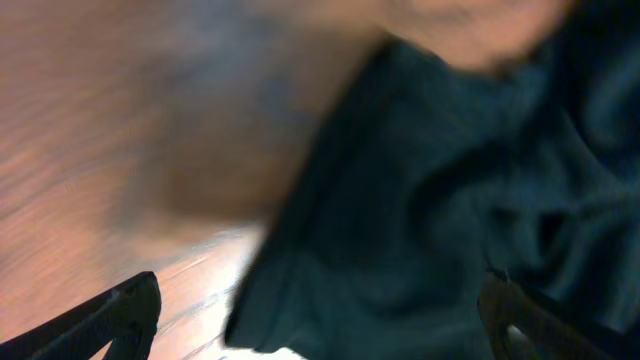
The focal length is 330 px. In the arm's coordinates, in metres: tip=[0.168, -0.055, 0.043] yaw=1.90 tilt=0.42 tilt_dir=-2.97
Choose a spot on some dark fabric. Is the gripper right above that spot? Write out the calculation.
Dark fabric: pixel (470, 170)
Going straight down, the gripper lands at: (308, 251)
Error right in the picture: about 0.077 m
Error up in the picture: about 0.039 m
Picture right, in the arm's axes = (cos(yaw), sin(yaw)) = (cos(1.90), sin(1.90)) = (-0.323, 0.946)
Picture up, in the arm's axes = (-sin(yaw), cos(yaw)) = (-0.946, -0.323)
Move = error right * picture right + error up * picture up = 0.077 * (-0.323, 0.946) + 0.039 * (-0.946, -0.323) = (-0.062, 0.060) m
Goal = tip + move = (0.168, -0.055) + (-0.062, 0.060) = (0.106, 0.005) m
Length of the move = sqrt((-0.062)^2 + 0.060^2) = 0.086 m
Lined up (within 0.02 m)? 0.086 >= 0.02, so no
